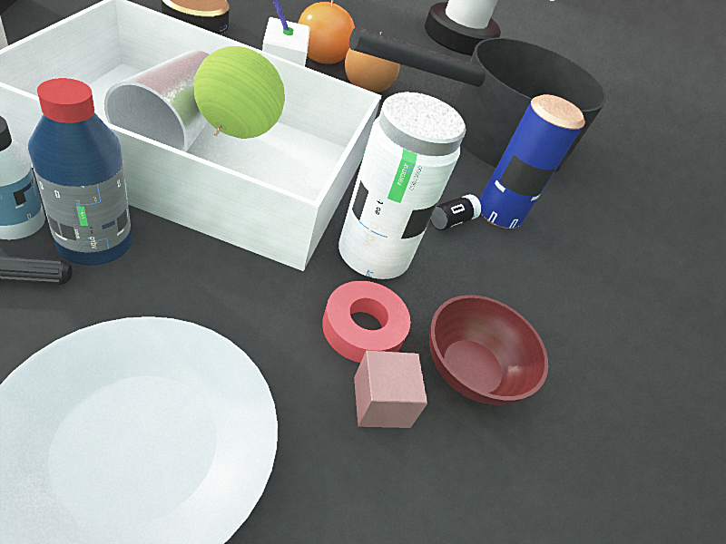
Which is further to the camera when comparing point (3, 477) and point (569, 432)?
point (569, 432)

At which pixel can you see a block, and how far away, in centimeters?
[389, 390], 34.2 centimeters

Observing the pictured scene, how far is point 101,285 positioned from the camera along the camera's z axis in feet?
1.27

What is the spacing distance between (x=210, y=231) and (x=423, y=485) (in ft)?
0.88

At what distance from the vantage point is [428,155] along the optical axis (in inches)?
14.21

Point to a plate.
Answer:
(133, 437)

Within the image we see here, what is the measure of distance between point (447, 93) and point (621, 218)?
29.4 centimetres

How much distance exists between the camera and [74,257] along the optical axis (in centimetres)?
39.0

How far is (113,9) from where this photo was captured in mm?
538

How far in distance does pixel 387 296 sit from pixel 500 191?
188mm

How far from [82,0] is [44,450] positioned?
611 millimetres

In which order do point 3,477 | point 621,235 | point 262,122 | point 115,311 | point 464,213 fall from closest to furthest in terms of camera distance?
1. point 3,477
2. point 115,311
3. point 262,122
4. point 464,213
5. point 621,235

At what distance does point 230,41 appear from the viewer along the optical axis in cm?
53.1

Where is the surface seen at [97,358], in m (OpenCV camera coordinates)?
(-0.174, 0.057, 0.336)

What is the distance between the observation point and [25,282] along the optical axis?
37.4 cm

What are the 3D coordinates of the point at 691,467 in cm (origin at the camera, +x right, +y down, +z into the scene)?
(26.1, 15.5, 40.7)

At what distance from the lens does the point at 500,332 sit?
43.1 centimetres

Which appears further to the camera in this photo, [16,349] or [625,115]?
[625,115]

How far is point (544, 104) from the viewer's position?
18.56 inches

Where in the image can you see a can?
(200, 13)

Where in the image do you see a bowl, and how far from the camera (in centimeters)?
(487, 350), 43.1 centimeters
